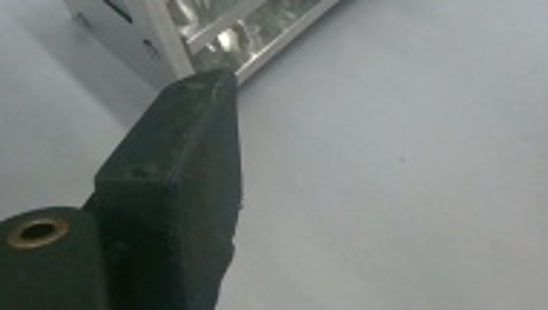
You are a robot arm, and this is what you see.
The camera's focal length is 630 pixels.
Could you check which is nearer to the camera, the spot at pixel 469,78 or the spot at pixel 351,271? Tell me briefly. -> The closer one is the spot at pixel 351,271.
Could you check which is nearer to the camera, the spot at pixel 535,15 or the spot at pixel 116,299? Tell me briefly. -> The closer one is the spot at pixel 116,299.
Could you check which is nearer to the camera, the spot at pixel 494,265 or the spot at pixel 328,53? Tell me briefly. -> The closer one is the spot at pixel 494,265.
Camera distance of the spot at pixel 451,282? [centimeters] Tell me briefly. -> The depth is 19.8 centimeters.
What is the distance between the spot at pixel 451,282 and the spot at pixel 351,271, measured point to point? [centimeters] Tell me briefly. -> Estimated: 3.3 centimeters.
